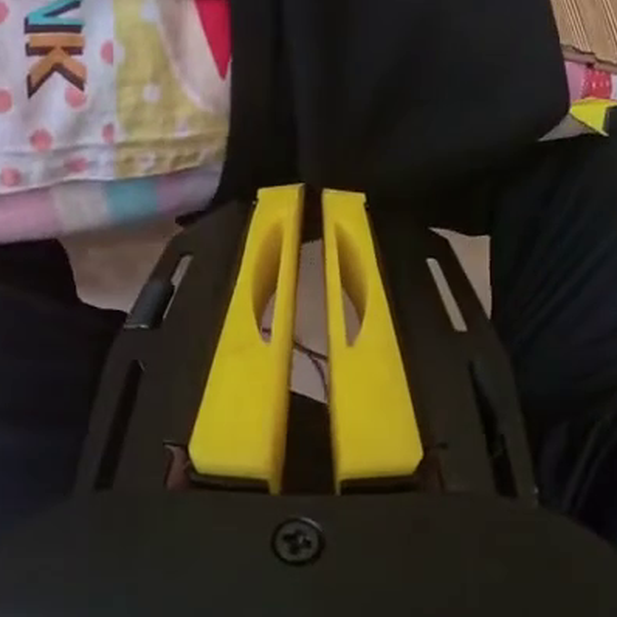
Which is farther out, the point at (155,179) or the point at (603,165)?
The point at (603,165).

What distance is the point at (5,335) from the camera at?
About 14.4 cm.

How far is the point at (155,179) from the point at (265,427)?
About 15.4 cm.

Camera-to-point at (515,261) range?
About 50.6 cm.

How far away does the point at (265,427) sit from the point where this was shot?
About 7.2 cm.

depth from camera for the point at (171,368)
About 7.8 cm.

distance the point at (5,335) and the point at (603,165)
About 62.3 cm.

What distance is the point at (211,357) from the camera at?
About 8.0 cm.

